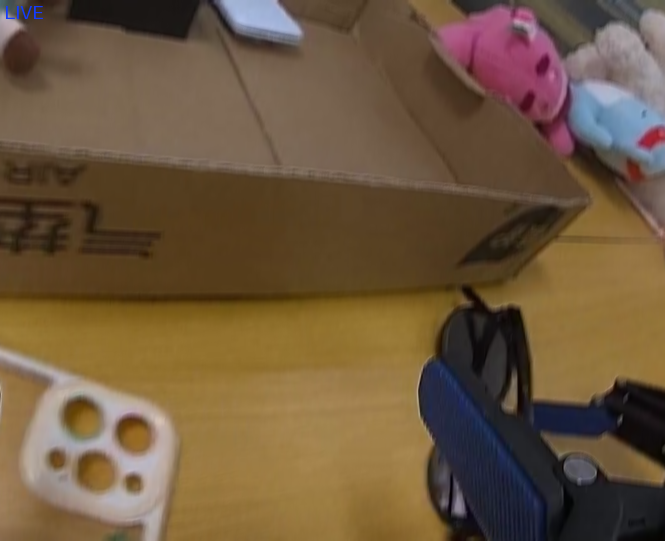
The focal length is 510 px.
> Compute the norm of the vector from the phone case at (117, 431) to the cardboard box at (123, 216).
Approx. 7.7 cm
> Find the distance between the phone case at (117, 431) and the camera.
Approx. 16.3 cm
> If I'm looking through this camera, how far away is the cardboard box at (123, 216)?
Approx. 15.2 cm
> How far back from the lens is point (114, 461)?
Approx. 15.1 cm
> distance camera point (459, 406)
Approx. 10.1 cm
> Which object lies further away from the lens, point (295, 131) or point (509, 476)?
Point (295, 131)
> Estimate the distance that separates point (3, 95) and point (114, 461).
Approx. 20.8 cm
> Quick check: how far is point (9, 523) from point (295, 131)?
Approx. 28.1 cm
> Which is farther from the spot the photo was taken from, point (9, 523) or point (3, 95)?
Point (3, 95)
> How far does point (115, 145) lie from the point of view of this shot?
Approx. 24.5 cm
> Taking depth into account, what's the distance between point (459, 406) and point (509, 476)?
Approx. 2.3 cm
